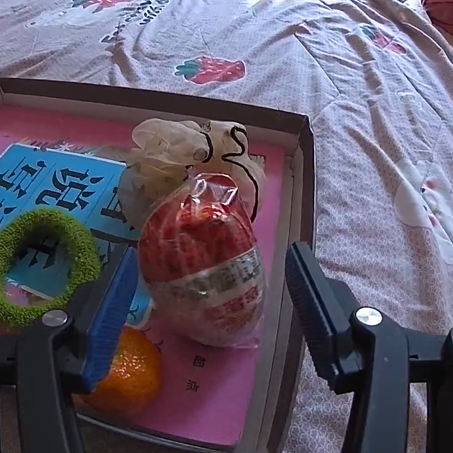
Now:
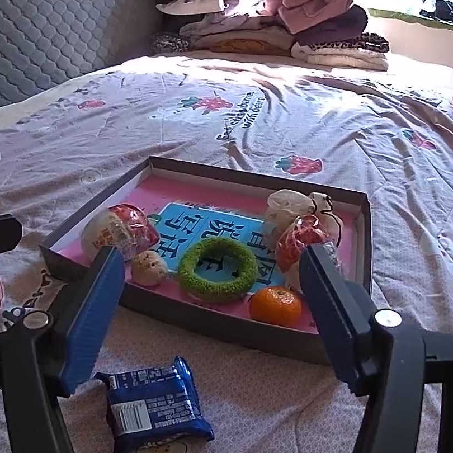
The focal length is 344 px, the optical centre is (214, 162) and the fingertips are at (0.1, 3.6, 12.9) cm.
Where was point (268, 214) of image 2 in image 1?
[131, 162]
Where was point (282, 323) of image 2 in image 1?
[115, 412]
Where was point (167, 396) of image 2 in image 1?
out of view
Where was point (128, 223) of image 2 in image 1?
out of view
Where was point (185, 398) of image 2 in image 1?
out of view
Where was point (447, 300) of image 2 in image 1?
[442, 320]
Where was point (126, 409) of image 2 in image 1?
out of view
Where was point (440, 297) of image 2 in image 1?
[431, 313]
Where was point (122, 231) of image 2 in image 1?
out of view
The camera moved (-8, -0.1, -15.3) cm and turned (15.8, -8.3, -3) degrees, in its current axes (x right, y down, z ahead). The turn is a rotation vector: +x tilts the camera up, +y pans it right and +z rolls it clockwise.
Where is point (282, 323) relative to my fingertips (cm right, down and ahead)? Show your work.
Same point in image 1: (115, 412)
Lens distortion: too large to triangulate
Depth ≈ 23.2 cm
Right of the camera ≈ 5.0 cm
Down from the camera ≈ 12.0 cm
From the fingertips = (right, down, depth) - fingertips = (5.0, 12.0, 23.2) - (0.1, 3.6, 12.9) = (4.9, 8.4, 10.3) cm
Between the fingers? no
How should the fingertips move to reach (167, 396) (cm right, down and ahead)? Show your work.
Same point in image 1: out of view, so can't triangulate
Depth ≈ 18.1 cm
Right of the camera ≈ -3.0 cm
Down from the camera ≈ 14.9 cm
From the fingertips = (right, down, depth) - fingertips = (-3.0, 14.9, 18.1) - (0.1, 3.6, 12.9) = (-3.1, 11.3, 5.2) cm
Between the fingers? no
